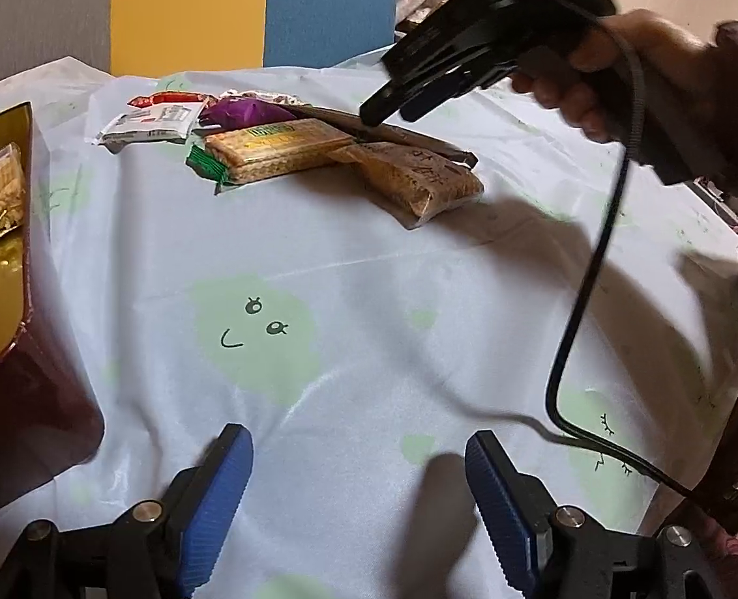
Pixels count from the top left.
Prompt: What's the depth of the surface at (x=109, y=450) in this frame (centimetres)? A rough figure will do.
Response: 10 centimetres

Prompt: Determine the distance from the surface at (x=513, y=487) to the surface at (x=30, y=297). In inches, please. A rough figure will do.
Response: 5 inches

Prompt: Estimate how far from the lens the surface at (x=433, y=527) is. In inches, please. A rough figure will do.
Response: 4 inches

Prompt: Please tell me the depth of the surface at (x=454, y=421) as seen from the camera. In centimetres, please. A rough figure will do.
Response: 14 centimetres

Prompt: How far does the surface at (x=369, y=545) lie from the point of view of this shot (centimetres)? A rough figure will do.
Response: 10 centimetres

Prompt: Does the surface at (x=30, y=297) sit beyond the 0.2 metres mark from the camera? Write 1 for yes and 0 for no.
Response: 0

